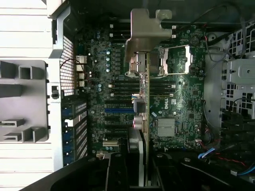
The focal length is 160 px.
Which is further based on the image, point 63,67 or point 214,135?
point 214,135

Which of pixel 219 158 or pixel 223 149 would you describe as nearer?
pixel 223 149

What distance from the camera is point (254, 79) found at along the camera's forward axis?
0.308 m

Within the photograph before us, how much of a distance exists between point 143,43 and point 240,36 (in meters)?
0.363

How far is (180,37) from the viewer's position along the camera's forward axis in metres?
0.374

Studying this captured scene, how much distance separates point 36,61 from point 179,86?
0.359m

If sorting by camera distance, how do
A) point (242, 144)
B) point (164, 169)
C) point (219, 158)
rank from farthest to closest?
point (219, 158), point (242, 144), point (164, 169)

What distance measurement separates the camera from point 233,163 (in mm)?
333

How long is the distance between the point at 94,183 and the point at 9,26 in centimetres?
45.7

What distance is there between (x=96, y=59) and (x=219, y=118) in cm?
34.9

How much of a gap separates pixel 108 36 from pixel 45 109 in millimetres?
242

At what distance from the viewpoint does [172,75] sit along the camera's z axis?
1.249 feet

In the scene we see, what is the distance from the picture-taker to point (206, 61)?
15.11 inches

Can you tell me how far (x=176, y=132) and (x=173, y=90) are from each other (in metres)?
0.104

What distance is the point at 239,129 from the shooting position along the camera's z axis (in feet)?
1.047

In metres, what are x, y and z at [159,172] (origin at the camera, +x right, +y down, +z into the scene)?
(0.018, 0.041, 0.086)

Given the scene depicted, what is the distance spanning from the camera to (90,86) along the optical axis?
378mm

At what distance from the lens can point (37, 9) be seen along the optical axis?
38.0cm

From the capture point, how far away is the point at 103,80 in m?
0.379

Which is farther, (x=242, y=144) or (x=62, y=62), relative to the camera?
(x=242, y=144)

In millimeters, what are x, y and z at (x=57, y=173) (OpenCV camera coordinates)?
(-37, 41, 82)

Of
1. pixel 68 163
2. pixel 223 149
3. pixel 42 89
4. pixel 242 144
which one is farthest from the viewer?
pixel 42 89

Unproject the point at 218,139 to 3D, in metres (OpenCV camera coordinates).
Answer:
(0.234, 0.109, 0.397)
